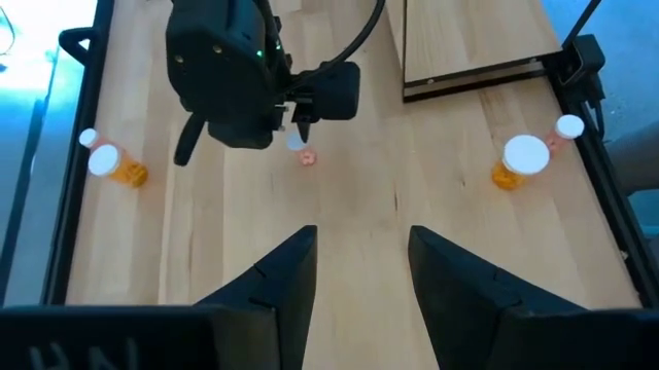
How far away from the fingertips is the small pink bottle located at 568,128 in millimetres? Return JSON. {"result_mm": 364}
how much to nudge the hand left or right for the white cap located at 525,149
Give it in millimetres. Return JSON. Use signs: + is right. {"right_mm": 198}
how far in front of the tool tip is the white cap located at 525,149, along the approach
Give it in millimetres. Return JSON. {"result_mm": 255}
